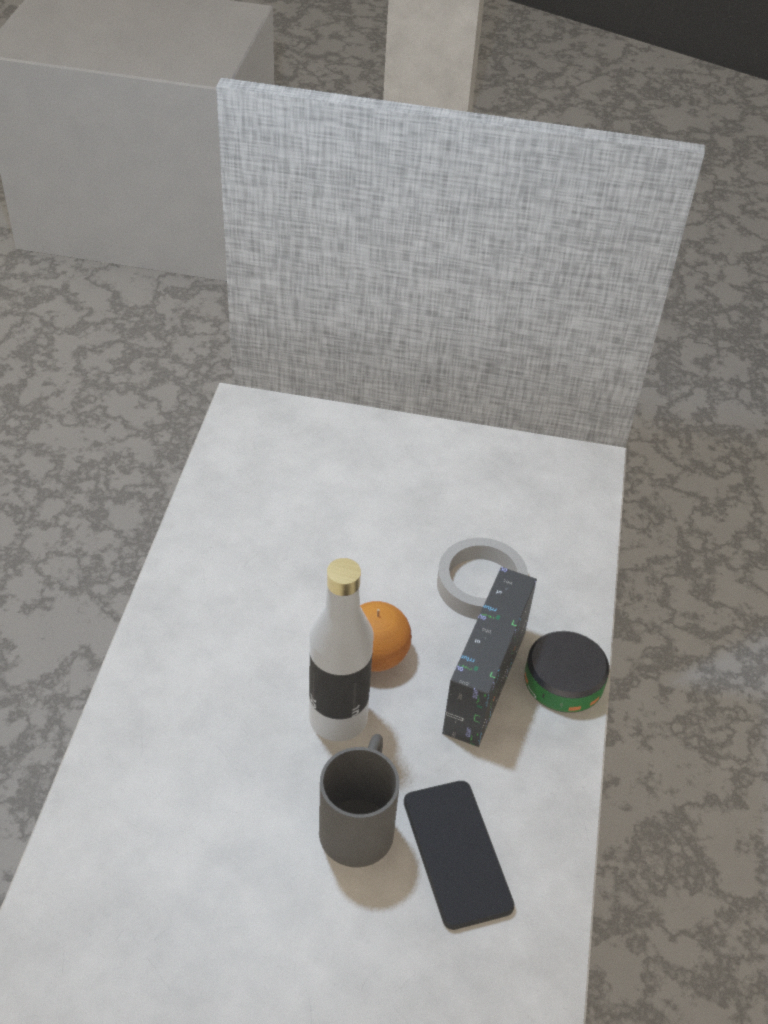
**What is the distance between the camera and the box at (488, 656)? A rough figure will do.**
I'd say 121cm.

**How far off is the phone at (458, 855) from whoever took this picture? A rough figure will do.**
116cm, roughly.

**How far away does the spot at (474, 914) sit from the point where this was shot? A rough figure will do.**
About 112cm.

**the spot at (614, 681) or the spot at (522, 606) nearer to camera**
The spot at (522, 606) is closer.

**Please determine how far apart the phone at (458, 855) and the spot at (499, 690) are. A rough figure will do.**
Looks like 18cm.

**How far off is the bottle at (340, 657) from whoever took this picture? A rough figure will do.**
Close to 114cm.

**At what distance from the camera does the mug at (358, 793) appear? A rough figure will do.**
119cm from the camera.

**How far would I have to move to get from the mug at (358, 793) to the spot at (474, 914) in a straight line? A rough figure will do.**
Straight line: 16cm.

